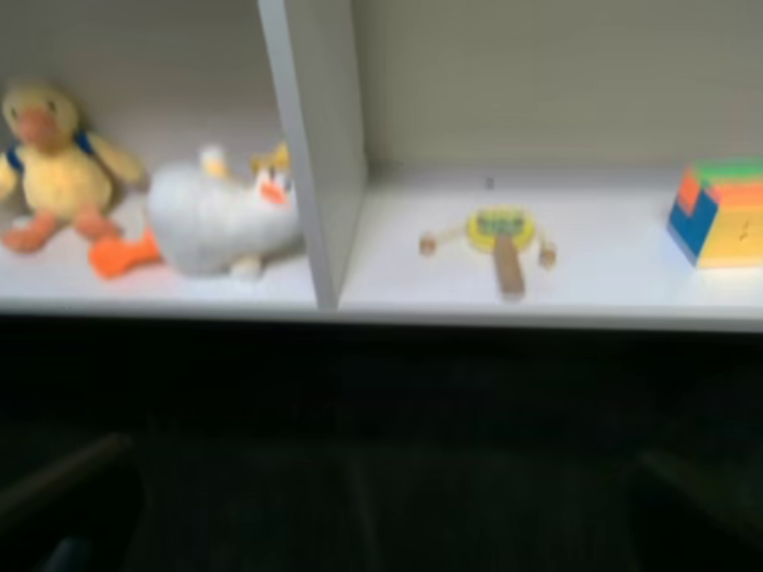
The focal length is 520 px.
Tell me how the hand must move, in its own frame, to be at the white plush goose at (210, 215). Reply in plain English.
Using the gripper's own axes, the move from the fingertips to the white plush goose at (210, 215) is 12.3 centimetres left, 4.5 centimetres down and 25.0 centimetres forward.
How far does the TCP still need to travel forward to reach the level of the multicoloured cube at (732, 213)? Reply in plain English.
Projected onto the approach axis, the distance from the fingertips to the multicoloured cube at (732, 213) comes to 24.6 centimetres.
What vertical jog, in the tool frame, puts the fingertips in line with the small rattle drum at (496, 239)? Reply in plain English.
The gripper's vertical error to the small rattle drum at (496, 239), expressed in its own frame, is 7.6 centimetres down.
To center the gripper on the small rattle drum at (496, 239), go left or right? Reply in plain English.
Compared with the jaws, the small rattle drum at (496, 239) is off to the right.
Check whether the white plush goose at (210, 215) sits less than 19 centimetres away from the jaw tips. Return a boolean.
false
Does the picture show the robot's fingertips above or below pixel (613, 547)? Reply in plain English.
The robot's fingertips appear above pixel (613, 547) in the picture.
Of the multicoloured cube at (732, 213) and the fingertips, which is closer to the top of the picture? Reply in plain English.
The multicoloured cube at (732, 213) is nearer the top of the picture than the fingertips.
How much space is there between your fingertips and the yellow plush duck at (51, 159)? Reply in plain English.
Measured from the fingertips, the yellow plush duck at (51, 159) is 44.8 centimetres away.
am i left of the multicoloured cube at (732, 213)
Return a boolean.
true
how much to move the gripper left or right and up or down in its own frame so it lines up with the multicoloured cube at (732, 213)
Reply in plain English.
The in-plane displacement from the gripper axis to the multicoloured cube at (732, 213) amounts to 21.4 centimetres right and 4.0 centimetres down.
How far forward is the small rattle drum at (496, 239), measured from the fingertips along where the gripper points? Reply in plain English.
Counting only the direction the gripper points, the small rattle drum at (496, 239) is ahead of the jaw tips by 28.9 centimetres.
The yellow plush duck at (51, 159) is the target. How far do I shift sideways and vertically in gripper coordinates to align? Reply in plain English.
The sideways and vertical offset from the gripper's axis to the yellow plush duck at (51, 159) is 28.4 centimetres left and 3.2 centimetres down.
